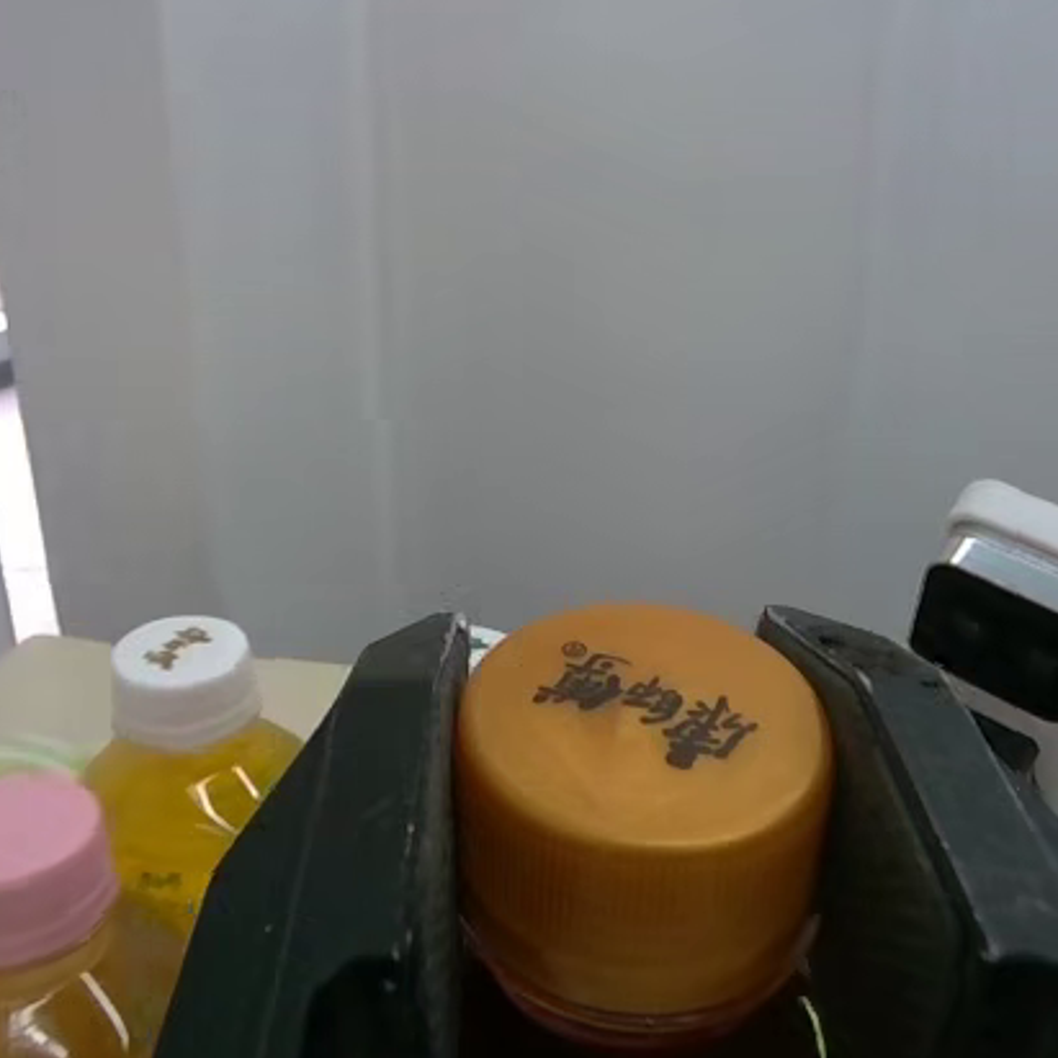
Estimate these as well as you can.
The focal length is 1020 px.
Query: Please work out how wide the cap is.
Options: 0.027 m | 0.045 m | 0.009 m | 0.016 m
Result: 0.027 m
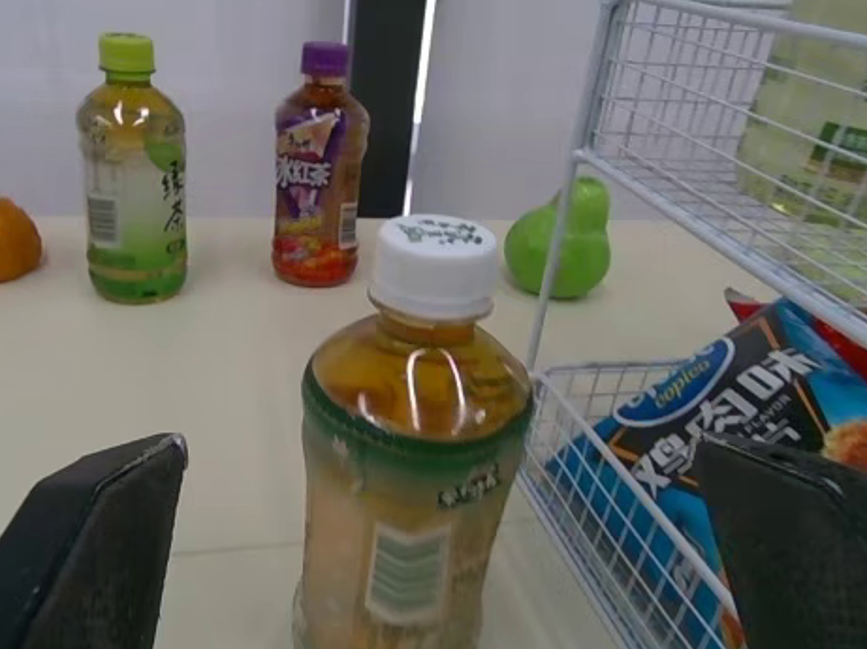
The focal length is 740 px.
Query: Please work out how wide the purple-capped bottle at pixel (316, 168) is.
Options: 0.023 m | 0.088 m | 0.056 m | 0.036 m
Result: 0.056 m
